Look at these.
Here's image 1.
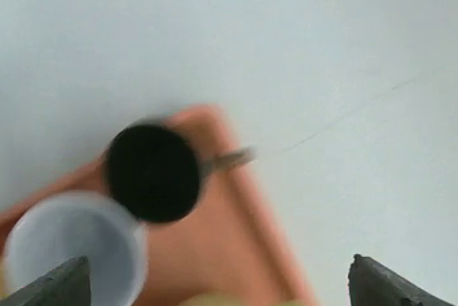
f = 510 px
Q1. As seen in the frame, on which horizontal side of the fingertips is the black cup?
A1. Left

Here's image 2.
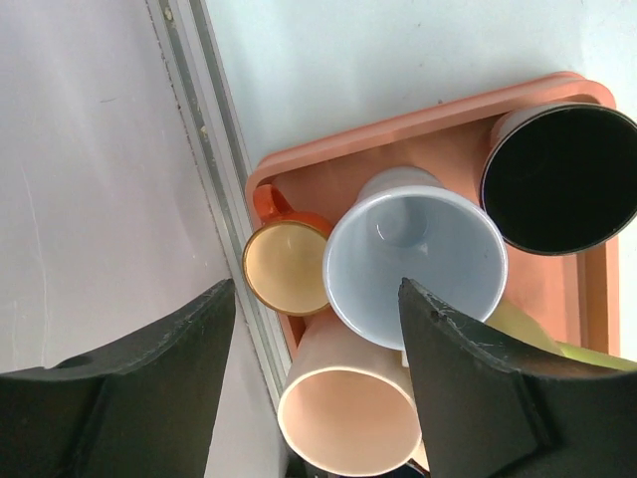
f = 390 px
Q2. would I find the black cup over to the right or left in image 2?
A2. Right

